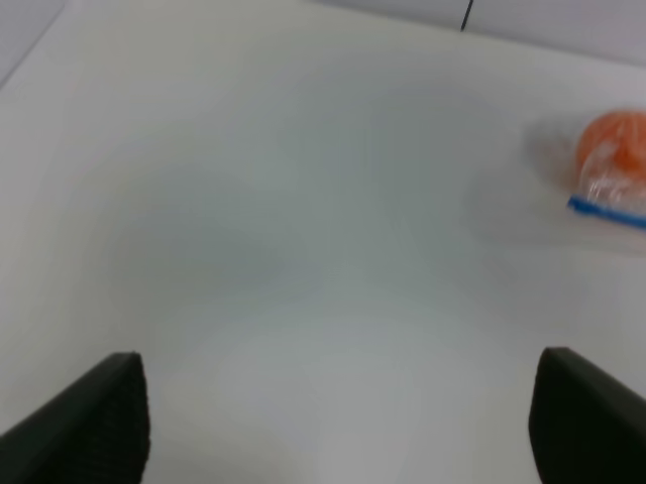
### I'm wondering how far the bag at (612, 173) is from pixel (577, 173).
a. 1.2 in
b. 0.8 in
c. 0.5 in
a

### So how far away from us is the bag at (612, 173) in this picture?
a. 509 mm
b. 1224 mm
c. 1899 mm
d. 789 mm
a

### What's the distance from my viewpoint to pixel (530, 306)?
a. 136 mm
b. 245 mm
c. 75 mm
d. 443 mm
d

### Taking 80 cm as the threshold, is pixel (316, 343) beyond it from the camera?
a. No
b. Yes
a

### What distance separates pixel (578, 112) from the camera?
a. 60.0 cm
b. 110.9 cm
a

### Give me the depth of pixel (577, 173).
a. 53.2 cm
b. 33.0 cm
a

